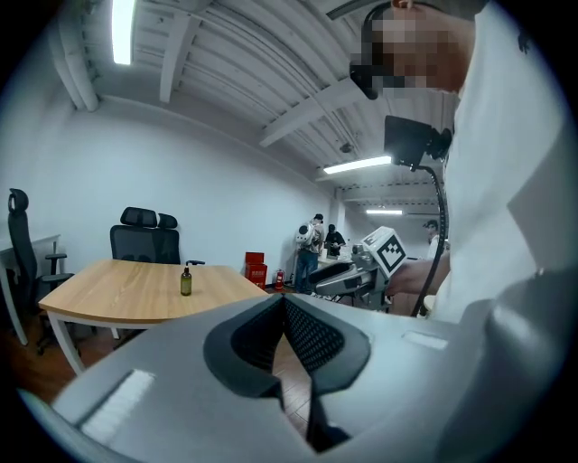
(1) How far into the scene is the surface at (271, 282), counting from the camera? Answer in a sentence.
Solution: From the lens, the surface at (271, 282) is about 8 feet away.
(2) Estimate how far from the lens the surface at (348, 187) is. Answer in a sentence.
Solution: The z-distance from the camera to the surface at (348, 187) is 12 feet.
(3) Measure the surface at (312, 167) to the surface at (262, 213), straight line. Answer in a sentence.
Solution: The Euclidean distance from the surface at (312, 167) to the surface at (262, 213) measures 5 feet.
(4) Judging from the image, how far is the surface at (276, 257) from the surface at (374, 153)? Answer in a sentence.
Solution: In the real scene, the surface at (276, 257) and the surface at (374, 153) are separated by 8 feet, point to point.
(5) From the camera's point of view, is the surface at (374, 153) more than 9 feet away?
Solution: No
(6) How far away does the surface at (330, 186) sit from the point where this was shot? Tell me briefly.
Solution: The depth at the surface at (330, 186) is 11 feet.
(7) Is the surface at (276, 257) more than 20 feet from where the picture was taken?
Solution: No
